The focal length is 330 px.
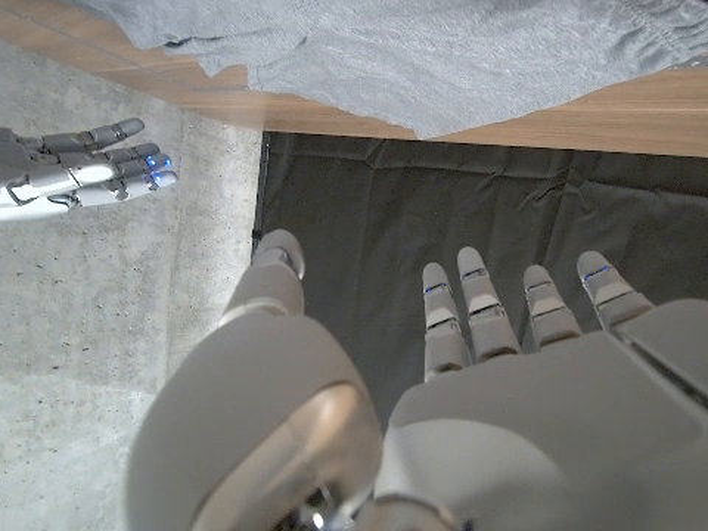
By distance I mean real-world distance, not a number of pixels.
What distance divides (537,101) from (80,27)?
589mm

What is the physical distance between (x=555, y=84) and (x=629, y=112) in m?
0.133

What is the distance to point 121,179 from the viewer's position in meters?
0.394

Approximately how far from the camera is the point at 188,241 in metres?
0.960

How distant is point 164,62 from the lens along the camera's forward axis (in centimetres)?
56.3

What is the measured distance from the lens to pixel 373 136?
716 millimetres

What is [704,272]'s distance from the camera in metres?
0.387

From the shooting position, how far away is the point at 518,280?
21.04 inches

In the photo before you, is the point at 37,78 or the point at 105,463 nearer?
the point at 37,78

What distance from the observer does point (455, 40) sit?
0.262 metres

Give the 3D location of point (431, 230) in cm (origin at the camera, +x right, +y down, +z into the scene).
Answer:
(15.7, -6.3, 63.9)

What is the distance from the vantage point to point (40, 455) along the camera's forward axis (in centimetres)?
85.7

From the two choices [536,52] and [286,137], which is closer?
[536,52]

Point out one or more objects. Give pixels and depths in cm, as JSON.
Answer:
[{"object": "shorts", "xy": [416, 52], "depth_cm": 30.0}]

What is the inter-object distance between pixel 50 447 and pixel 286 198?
0.768m

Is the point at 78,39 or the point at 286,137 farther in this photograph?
the point at 286,137

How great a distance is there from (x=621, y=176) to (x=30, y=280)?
1.106m

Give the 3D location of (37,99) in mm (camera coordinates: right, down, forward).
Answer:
(-562, -273, 701)
